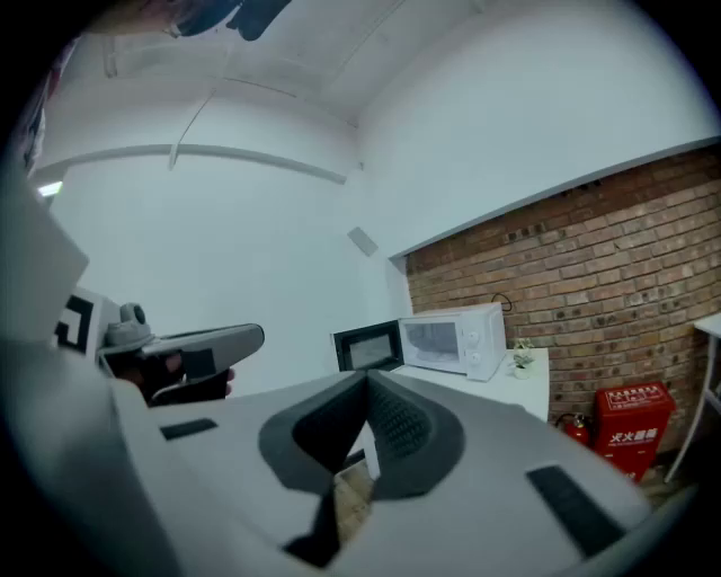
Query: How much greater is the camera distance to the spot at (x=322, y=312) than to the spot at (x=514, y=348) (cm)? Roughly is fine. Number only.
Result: 37
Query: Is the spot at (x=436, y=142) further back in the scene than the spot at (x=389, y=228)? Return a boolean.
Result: False
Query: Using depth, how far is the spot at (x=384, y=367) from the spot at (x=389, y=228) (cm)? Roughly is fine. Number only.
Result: 88
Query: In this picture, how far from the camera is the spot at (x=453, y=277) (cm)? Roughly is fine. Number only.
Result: 96
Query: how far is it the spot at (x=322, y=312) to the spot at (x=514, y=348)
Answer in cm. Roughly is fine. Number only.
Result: 106
